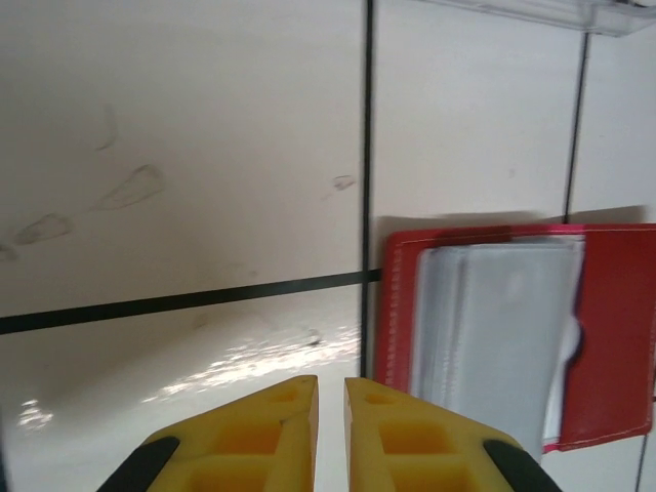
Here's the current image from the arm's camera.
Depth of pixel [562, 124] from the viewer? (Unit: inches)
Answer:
around 6.3 in
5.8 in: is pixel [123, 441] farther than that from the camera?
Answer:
no
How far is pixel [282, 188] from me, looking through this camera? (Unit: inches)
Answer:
around 4.4 in
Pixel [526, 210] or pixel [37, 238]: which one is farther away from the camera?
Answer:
pixel [526, 210]
